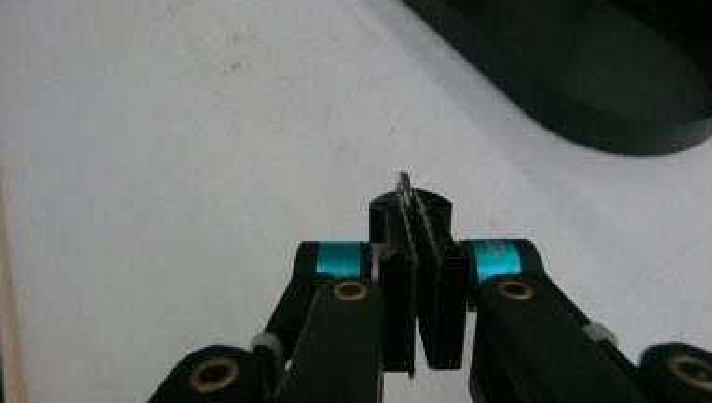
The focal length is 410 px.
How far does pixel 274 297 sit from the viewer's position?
205 mm

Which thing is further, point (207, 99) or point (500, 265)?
point (207, 99)

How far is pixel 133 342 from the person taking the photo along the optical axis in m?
0.198

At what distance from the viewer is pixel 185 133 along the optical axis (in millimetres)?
265

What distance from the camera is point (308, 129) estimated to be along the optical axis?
0.858ft

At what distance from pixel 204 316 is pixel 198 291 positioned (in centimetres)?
1.4

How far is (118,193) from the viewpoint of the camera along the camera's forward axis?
9.61 inches

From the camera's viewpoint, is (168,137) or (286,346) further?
(168,137)

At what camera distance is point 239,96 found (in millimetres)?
281

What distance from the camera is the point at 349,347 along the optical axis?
5.9 centimetres

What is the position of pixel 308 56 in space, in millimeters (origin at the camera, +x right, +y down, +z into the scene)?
(-34, -105, 297)

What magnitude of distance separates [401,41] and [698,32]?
0.205 meters

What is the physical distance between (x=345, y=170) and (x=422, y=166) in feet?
0.150

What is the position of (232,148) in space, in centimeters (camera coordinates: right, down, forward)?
(-7.8, -3.3, 25.7)

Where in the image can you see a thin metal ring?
(403, 185)

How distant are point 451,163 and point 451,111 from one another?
4.2 centimetres

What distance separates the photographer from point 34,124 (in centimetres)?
27.8

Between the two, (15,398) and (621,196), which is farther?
(621,196)
